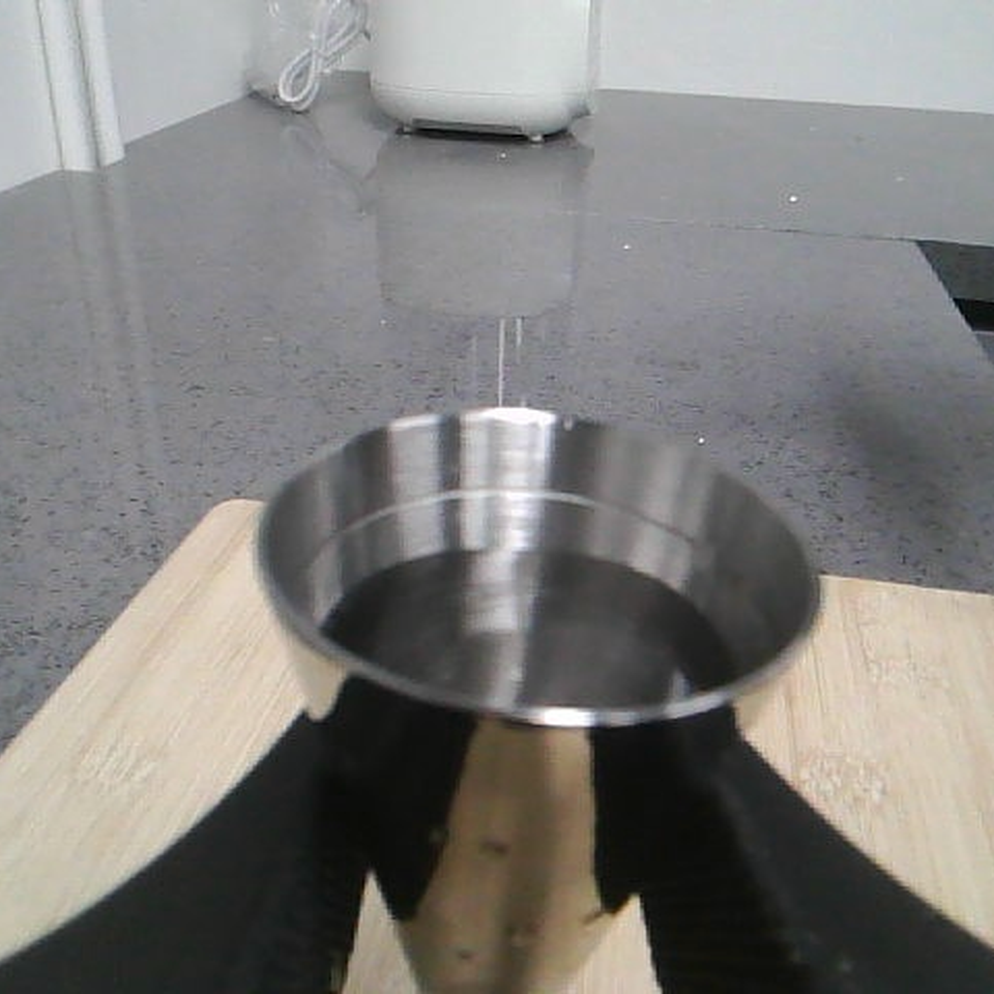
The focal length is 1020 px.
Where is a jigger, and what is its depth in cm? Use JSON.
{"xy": [527, 601], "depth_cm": 10.8}
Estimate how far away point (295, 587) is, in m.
0.090
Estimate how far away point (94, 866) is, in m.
0.200
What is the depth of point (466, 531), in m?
0.106
